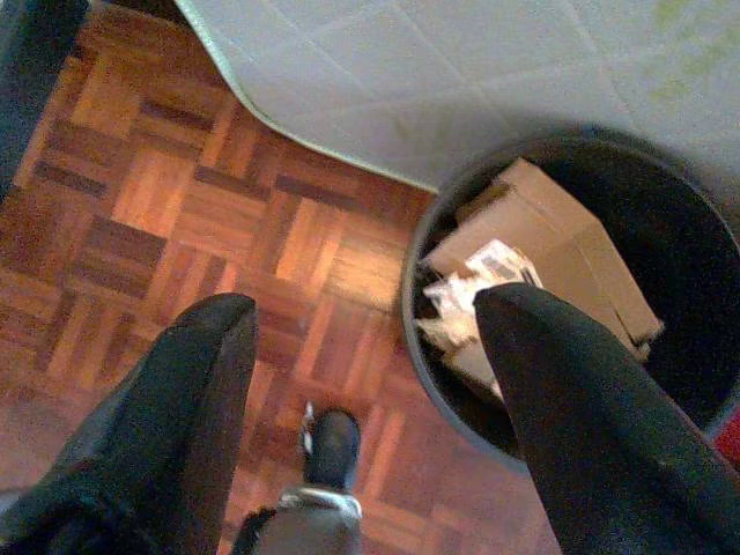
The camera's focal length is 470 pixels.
1. Taking the spot at (620, 368) as the closer one, how much farther is the round black waste bin at (681, 232), in inches?
14.3 inches
2. Depth estimate for the brown cardboard box at (554, 237), please. I need it in inches.
18.8 inches
3. Is the spot at (431, 508) more in the foreground than the spot at (519, 54)?
no
